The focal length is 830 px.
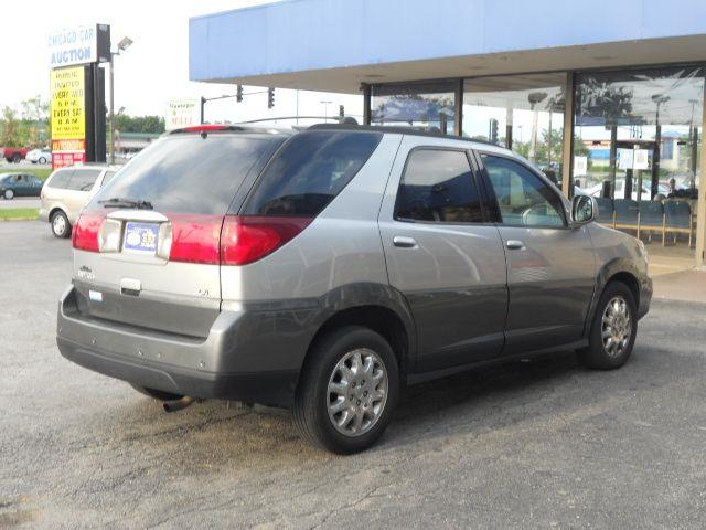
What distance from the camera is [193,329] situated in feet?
13.8

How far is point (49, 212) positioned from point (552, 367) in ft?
50.3

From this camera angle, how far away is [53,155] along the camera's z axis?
24891mm

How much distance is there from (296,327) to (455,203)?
1558 millimetres

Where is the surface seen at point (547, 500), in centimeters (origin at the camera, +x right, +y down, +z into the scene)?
(94, 113, 399)

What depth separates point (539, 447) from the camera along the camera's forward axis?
15.5 ft

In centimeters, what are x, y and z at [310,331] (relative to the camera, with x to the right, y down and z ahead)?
(-22, 35, 429)

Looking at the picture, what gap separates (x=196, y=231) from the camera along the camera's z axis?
4203mm

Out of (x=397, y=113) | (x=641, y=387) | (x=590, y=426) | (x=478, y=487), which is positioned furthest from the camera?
(x=397, y=113)

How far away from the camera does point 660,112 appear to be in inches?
562

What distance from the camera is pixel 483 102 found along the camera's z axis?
16.6m

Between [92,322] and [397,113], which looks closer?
[92,322]

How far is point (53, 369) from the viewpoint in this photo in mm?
6453

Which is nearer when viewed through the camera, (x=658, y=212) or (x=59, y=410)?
(x=59, y=410)

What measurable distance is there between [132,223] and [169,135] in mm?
705

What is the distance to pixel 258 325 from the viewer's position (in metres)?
4.12

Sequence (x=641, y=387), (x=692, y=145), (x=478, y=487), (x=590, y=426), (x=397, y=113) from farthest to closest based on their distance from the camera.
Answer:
(x=397, y=113), (x=692, y=145), (x=641, y=387), (x=590, y=426), (x=478, y=487)

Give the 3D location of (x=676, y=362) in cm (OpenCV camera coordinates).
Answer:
(271, 82, 693)

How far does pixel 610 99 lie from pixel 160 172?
465 inches

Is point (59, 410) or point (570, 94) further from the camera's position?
point (570, 94)

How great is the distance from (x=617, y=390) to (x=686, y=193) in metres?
9.66

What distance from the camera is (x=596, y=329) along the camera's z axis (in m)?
6.36

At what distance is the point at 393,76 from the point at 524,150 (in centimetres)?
296
